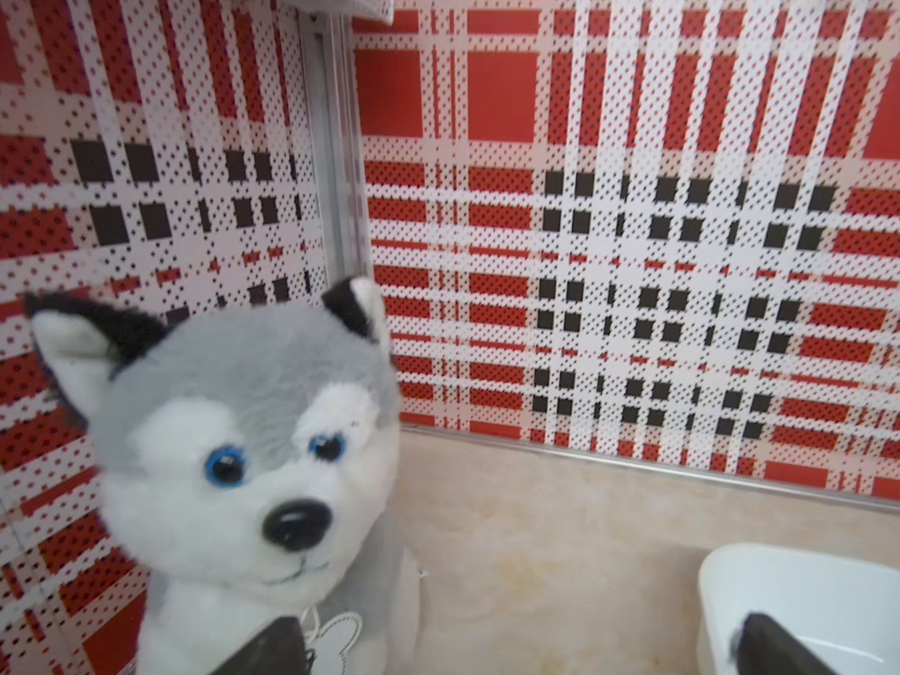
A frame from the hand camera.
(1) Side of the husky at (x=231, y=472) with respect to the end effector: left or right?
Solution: I'm going with left.
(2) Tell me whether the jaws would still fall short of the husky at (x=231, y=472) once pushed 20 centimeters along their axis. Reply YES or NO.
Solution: NO.
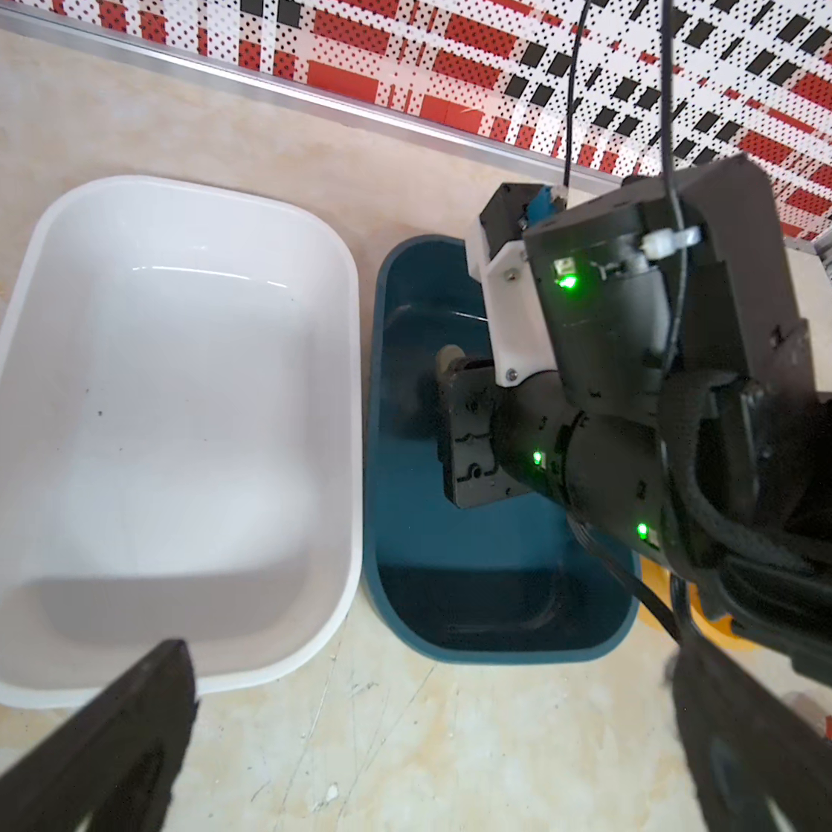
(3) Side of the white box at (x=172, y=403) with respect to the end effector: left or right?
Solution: I'm going with left.
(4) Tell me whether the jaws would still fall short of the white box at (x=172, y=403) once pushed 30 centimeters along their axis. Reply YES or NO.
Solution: NO.
